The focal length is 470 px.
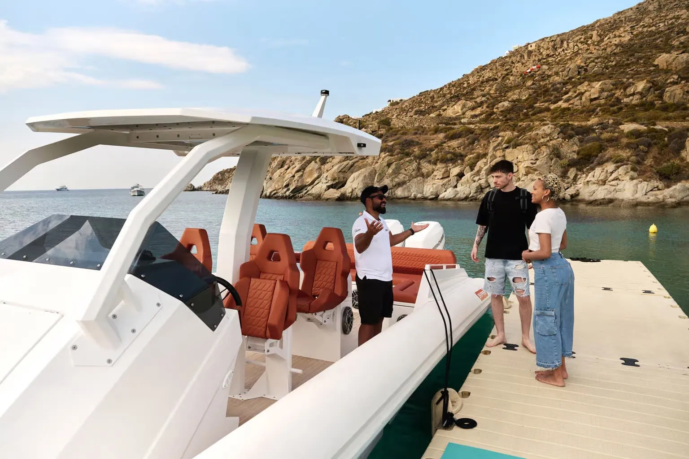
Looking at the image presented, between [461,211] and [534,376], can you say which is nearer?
[534,376]

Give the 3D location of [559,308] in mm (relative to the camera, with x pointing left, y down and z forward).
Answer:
(-1490, 548, 3266)

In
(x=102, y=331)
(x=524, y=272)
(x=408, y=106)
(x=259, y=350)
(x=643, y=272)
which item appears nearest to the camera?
(x=102, y=331)

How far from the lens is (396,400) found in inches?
109

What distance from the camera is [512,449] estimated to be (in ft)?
8.61

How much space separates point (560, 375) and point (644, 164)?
34.0 m

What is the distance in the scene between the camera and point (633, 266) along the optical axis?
810 cm

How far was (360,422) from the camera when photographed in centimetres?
237

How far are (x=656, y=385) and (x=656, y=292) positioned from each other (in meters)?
3.36

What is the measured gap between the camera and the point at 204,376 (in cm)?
227

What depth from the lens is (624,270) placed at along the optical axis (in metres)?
7.78

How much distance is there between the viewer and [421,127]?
163ft

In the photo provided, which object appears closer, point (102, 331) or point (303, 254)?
point (102, 331)

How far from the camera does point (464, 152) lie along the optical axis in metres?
40.2

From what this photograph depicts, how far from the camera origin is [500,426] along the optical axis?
288 centimetres

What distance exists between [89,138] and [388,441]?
2808 millimetres

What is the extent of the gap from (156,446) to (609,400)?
9.45ft

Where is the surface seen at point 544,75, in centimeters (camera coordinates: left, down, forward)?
(-2192, -1695, 5172)

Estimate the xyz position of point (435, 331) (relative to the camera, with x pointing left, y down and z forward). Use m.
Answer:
(-0.72, 0.80, 3.71)

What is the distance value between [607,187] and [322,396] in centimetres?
3386

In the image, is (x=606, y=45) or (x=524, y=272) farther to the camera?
(x=606, y=45)

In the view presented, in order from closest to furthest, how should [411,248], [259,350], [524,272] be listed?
1. [259,350]
2. [524,272]
3. [411,248]

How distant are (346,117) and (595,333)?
57.2 m
